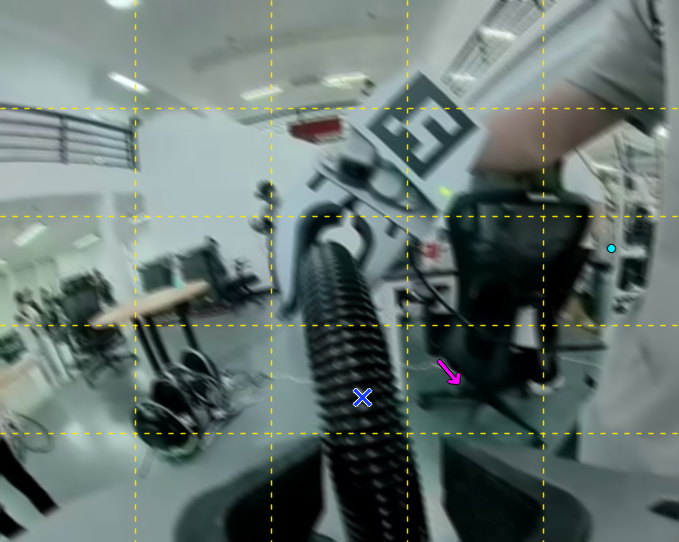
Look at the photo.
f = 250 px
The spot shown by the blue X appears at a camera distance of 0.3 feet.
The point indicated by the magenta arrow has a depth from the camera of 4.6 feet.
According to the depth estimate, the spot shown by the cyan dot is 3.1 feet from the camera.
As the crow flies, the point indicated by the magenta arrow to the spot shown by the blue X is 5.4 feet.
